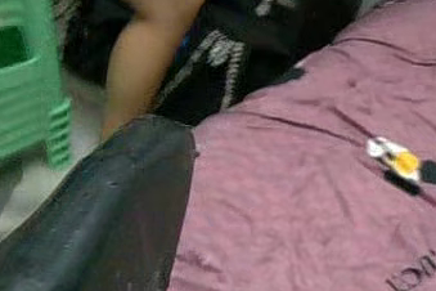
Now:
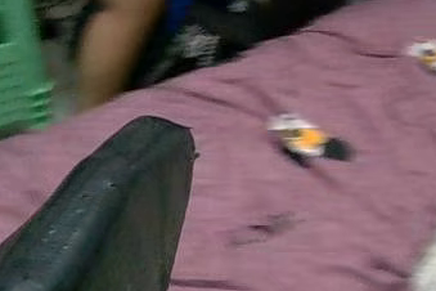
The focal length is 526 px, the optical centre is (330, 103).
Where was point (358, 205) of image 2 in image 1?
out of view
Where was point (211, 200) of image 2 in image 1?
[350, 243]
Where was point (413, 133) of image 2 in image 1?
out of view
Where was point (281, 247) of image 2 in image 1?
out of view
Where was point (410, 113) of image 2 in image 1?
out of view
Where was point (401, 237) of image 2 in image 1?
out of view
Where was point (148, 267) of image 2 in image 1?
on the gripper
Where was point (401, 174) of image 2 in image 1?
out of view
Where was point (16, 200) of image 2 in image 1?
hidden
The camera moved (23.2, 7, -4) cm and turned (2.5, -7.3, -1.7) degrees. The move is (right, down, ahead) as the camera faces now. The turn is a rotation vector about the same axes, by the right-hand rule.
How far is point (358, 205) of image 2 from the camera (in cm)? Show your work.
Match in image 1: out of view, so can't triangulate
Depth by eye ≈ 66.7 cm
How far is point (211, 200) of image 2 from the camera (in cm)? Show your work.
Match in image 1: (350, 243)
Lens distortion: small
Corrected for the turn = (350, 243) rotated by (-2.5, 7.3, 1.7) degrees = (414, 271)
Disparity in x = 414 − 211 = 203 px
Pixels from centre = 414 − 330 = 84 px
Depth = (focal length × move right − pixels from centre × move ahead) / disparity = (526 × 23.2 − 84 × (-4)) / 203 = (12203.2 − (-336)) / 203 = 12539.2 / 203 = 61.8 cm
